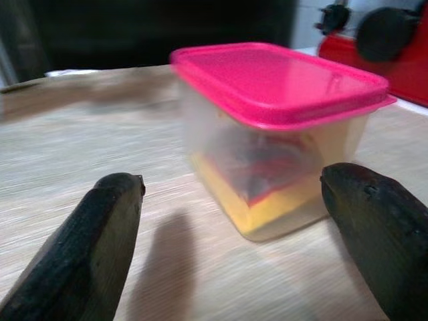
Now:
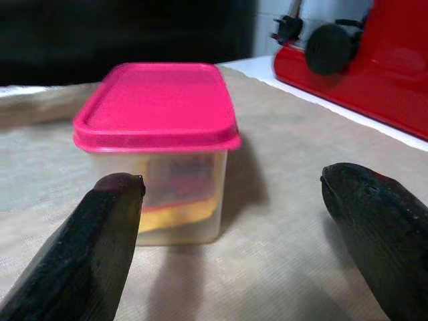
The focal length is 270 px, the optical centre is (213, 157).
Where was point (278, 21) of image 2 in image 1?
[323, 11]
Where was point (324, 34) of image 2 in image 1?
[376, 19]
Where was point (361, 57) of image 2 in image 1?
[418, 42]
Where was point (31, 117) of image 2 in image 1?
[84, 96]
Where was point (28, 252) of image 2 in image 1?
hidden
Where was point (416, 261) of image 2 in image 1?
on the gripper
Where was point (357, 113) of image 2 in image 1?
[409, 103]
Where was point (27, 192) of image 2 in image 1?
[85, 158]
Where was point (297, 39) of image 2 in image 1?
[342, 29]
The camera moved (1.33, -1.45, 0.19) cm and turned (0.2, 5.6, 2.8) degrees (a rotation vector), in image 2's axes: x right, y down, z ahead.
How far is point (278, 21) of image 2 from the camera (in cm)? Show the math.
In image 1: (323, 11)
Lens distortion: small
Without the rotation = (323, 11) rotated by (-0.2, -5.6, -2.8) degrees = (286, 13)
Shift in x = 286 - 278 = 8 px, too small to triangulate
Depth by eye ≈ 40.4 cm
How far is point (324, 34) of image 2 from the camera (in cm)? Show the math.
In image 1: (376, 19)
Lens distortion: small
Without the rotation = (376, 19) rotated by (-0.2, -5.6, -2.8) degrees = (335, 20)
Shift in y = 20 - 34 = -14 px
Pixels from centre = 20 - 157 = -137 px
Depth = (focal length · move down - pixels from centre · move ahead) / shift = (270 · (-1.45) - (-137) · 0.19) / (-14) = (-391.5 - (-26.03)) / (-14) = -365.47 / (-14) = 26.1 cm
